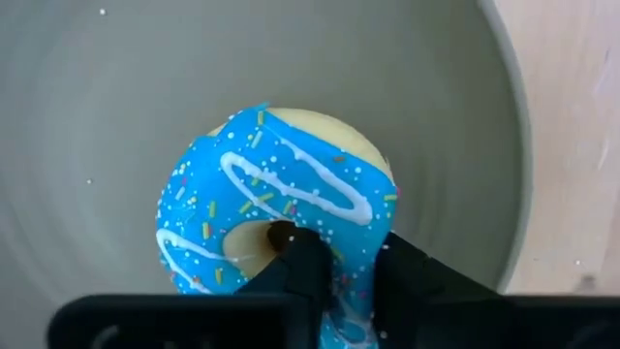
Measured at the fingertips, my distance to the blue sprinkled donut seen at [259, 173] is 4 centimeters.
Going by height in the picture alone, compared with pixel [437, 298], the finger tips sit higher.
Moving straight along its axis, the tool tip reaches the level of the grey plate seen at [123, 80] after 2 centimeters.
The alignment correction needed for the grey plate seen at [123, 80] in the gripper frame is 8 centimeters to the left and 5 centimeters up.
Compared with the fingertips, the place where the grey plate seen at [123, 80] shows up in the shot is higher.
